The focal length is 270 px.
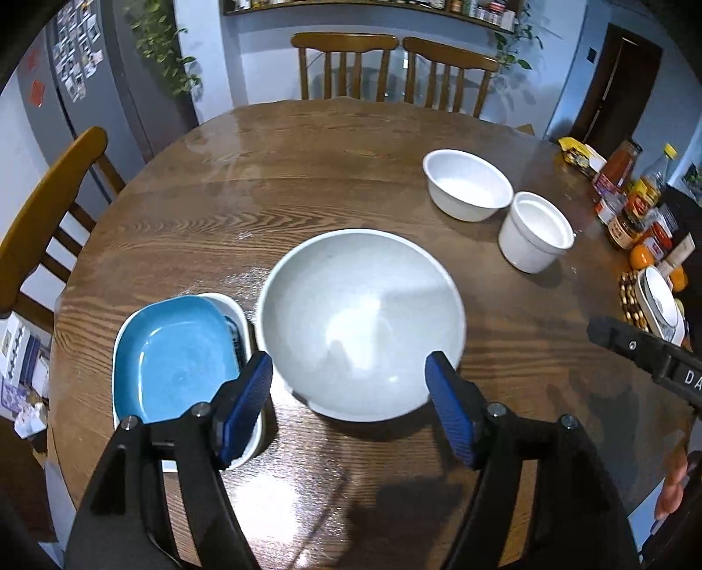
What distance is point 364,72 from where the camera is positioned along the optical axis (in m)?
0.940

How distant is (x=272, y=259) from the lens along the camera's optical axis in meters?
0.263

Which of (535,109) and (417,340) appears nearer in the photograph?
(417,340)

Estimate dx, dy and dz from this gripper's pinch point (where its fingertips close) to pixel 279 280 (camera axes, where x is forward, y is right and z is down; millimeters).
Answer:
(55, -51, -39)

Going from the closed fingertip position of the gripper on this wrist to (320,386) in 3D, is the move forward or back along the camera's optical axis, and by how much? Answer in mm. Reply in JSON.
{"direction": "forward", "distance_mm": 46}

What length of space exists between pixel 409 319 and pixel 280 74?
1.422 meters

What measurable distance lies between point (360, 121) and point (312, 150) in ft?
0.469

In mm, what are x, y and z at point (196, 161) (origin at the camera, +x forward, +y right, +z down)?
(368, -267, -215)

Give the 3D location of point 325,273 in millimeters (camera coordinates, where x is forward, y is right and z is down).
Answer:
(212, -21, -11)

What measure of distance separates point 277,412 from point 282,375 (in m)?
0.055

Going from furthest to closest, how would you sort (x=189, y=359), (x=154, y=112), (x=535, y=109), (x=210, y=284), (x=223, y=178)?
(x=535, y=109)
(x=154, y=112)
(x=223, y=178)
(x=210, y=284)
(x=189, y=359)

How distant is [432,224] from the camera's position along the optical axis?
298mm

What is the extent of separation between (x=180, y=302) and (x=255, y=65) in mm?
1409

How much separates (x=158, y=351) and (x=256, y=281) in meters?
0.118

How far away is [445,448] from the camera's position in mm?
176

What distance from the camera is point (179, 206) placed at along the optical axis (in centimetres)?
30.7

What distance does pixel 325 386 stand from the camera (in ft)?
0.584

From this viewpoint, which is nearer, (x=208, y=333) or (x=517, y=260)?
(x=208, y=333)

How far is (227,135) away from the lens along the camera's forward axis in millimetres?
412

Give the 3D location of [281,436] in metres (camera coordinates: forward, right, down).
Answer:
(0.177, -0.055, 0.115)

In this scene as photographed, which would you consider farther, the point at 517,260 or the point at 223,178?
the point at 223,178

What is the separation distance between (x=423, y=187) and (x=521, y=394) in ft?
0.908

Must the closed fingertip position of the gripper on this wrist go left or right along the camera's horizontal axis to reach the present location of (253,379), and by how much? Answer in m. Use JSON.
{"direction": "left", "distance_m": 0.036}

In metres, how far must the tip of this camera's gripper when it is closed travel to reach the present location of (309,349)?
0.076

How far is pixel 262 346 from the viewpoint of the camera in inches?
6.21

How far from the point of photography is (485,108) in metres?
1.095

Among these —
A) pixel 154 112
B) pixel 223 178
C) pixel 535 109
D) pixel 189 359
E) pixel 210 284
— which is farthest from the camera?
pixel 535 109
